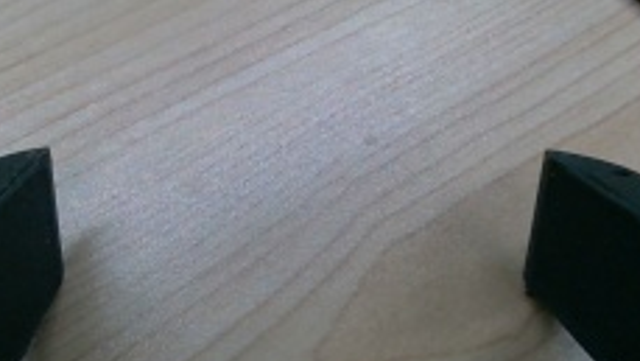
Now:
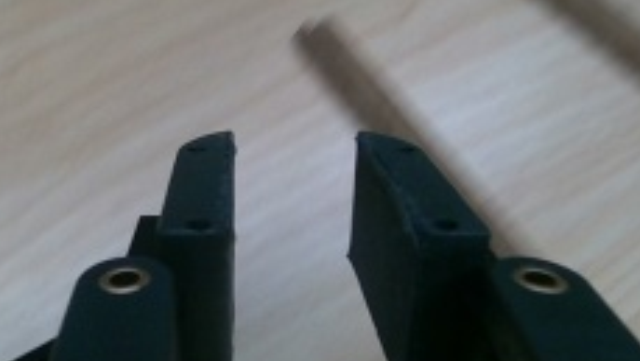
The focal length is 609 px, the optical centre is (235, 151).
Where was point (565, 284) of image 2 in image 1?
on the gripper
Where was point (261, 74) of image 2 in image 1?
out of view
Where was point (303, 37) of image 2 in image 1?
out of view
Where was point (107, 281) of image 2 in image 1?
on the gripper
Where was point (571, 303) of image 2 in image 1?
on the gripper
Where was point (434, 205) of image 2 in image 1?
on the gripper
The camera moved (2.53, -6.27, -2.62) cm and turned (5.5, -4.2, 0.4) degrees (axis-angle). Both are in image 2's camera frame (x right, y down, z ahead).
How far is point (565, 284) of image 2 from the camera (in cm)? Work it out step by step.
In image 1: it moves with the camera, so can't triangulate
Depth by eye ≈ 7.0 cm
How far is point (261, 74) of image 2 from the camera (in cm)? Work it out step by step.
In image 1: out of view, so can't triangulate
Depth by eye ≈ 20.4 cm
